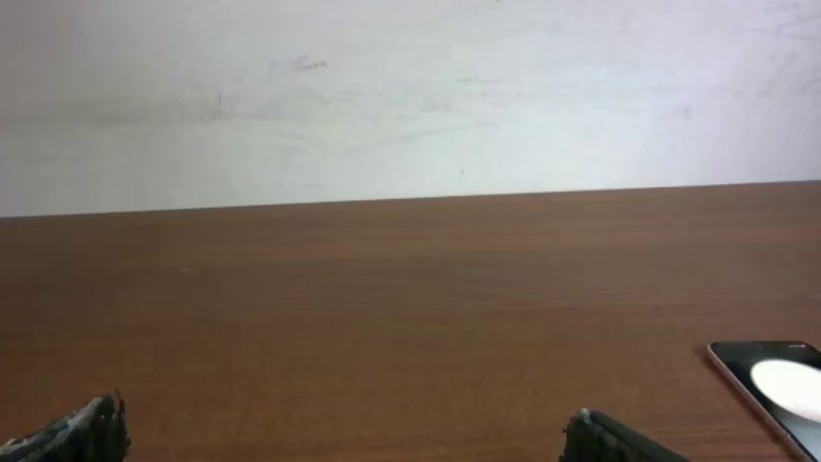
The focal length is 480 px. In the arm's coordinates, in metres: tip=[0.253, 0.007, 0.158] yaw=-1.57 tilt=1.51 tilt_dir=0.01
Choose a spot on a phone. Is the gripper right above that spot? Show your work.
Phone: at (763, 356)
Where the gripper would land: below the image
Error right in the image: about 0.283 m
Error up in the image: about 0.196 m
Image right, in the arm's axes = (cos(yaw), sin(yaw)) = (cos(-1.57), sin(-1.57)) = (0.001, -1.000)
Image up, in the arm's axes = (-sin(yaw), cos(yaw)) = (1.000, 0.001)
Move = error right * image right + error up * image up = 0.283 * (0.001, -1.000) + 0.196 * (1.000, 0.001) = (0.196, -0.283) m
New position = tip + move = (0.253, 0.007) + (0.196, -0.283) = (0.449, -0.276) m
Length of the move = sqrt(0.196^2 + (-0.283)^2) = 0.344 m
Lined up (within 0.02 m)? 0.344 >= 0.02, so no
